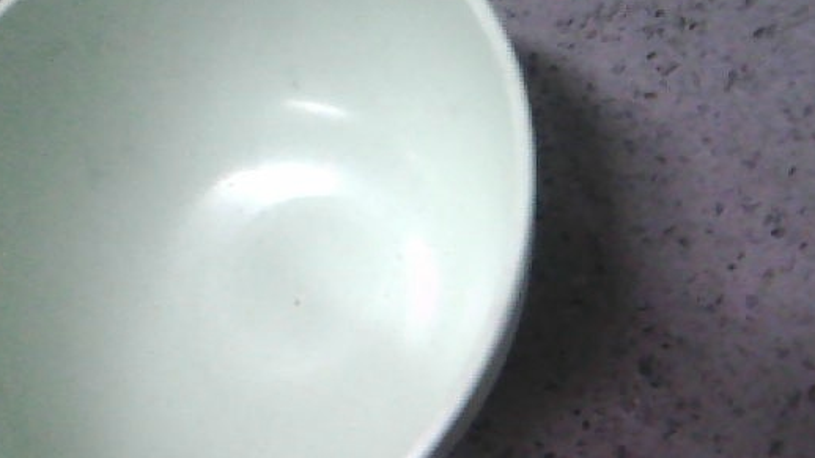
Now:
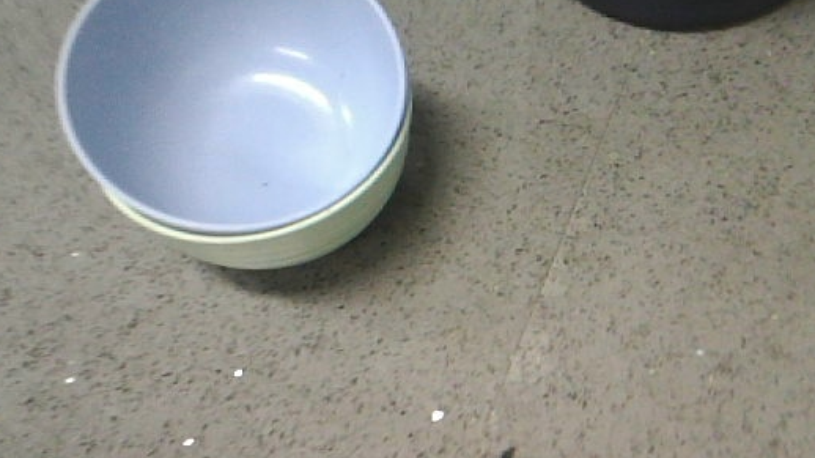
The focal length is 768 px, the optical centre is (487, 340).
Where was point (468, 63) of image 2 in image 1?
[725, 13]
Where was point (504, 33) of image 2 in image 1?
out of view
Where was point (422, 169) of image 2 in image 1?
[570, 294]
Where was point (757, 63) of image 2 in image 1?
out of view
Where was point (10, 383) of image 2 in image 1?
out of view
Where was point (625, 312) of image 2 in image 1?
out of view
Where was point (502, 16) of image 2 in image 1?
out of view
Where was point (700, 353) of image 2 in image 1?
out of view
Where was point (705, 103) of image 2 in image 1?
out of view
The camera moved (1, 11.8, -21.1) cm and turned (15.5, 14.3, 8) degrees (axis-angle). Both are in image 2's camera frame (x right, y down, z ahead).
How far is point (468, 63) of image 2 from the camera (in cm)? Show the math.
In image 1: (725, 13)
Lens distortion: small
Without the rotation = (725, 13) rotated by (-15.5, -14.3, -8) degrees = (487, 232)
Parallax in y = 232 - 63 = 169 px
Pixels from centre = 232 - 340 = -108 px
Depth = (focal length * move down - pixels from centre * move ahead) / parallax = (768 * 11.8 - (-108) * (-21.1)) / 169 = (9062.4 - 2278.8) / 169 = 6783.6 / 169 = 40.1 cm
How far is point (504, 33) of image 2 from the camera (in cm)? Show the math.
In image 1: out of view, so can't triangulate
Estimated depth: about 41.1 cm
